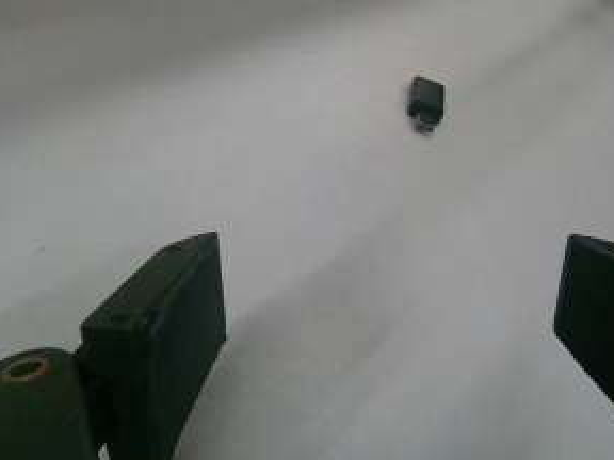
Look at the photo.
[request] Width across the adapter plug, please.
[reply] 1.4 centimeters
